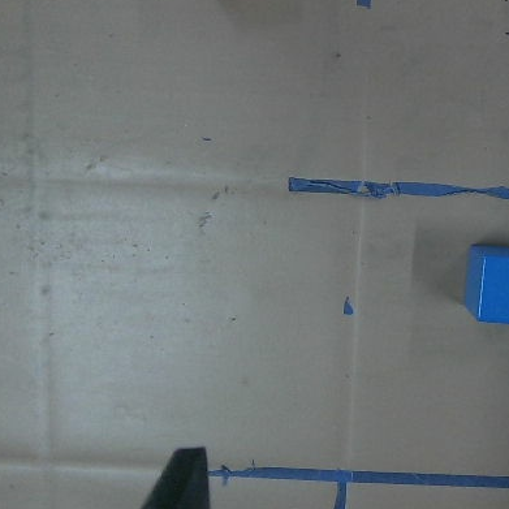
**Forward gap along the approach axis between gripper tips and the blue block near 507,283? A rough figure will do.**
about 27 centimeters

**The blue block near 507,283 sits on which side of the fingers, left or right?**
right

